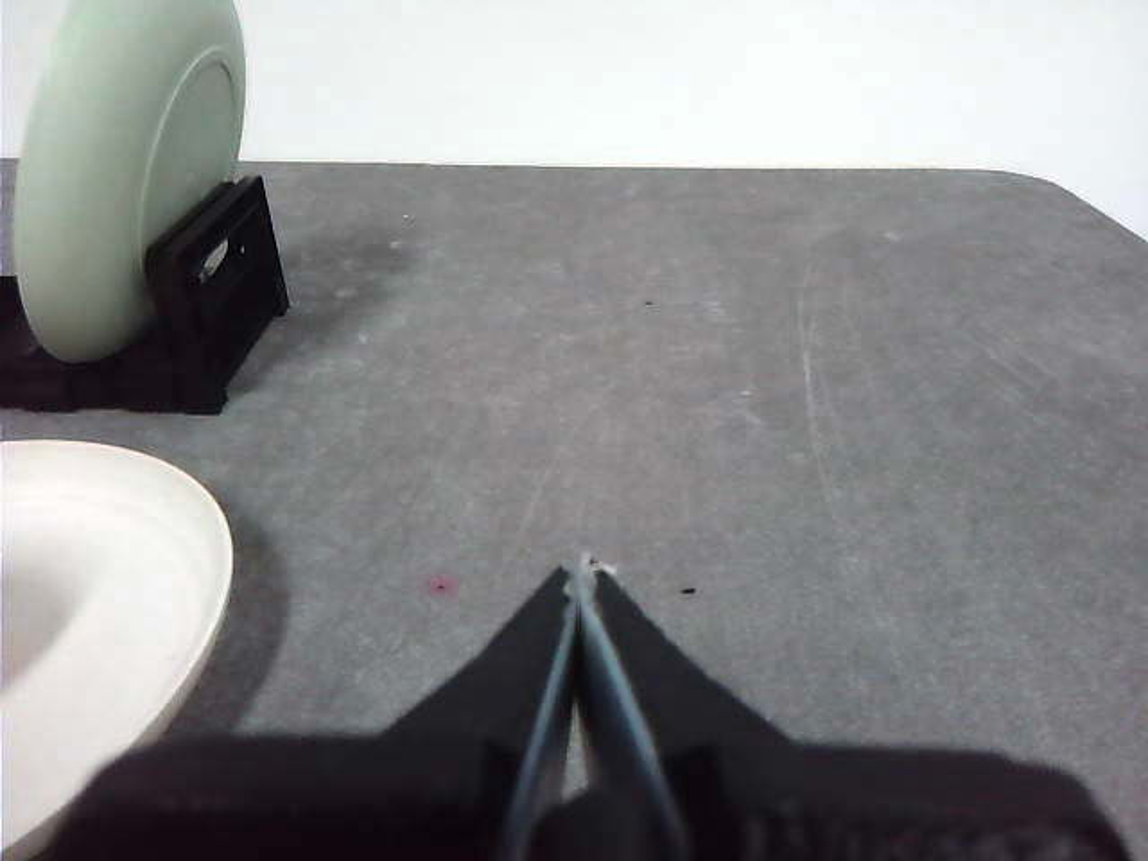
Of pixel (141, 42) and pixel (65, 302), pixel (65, 302) is lower.
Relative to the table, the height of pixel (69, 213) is eleven centimetres.
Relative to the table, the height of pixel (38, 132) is fourteen centimetres.
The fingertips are twelve centimetres off the table.
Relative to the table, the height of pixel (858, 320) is zero centimetres.
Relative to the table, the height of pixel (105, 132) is thirteen centimetres.
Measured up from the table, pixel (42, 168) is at thirteen centimetres.
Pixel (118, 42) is sixteen centimetres above the table.
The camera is twenty-one centimetres above the table.
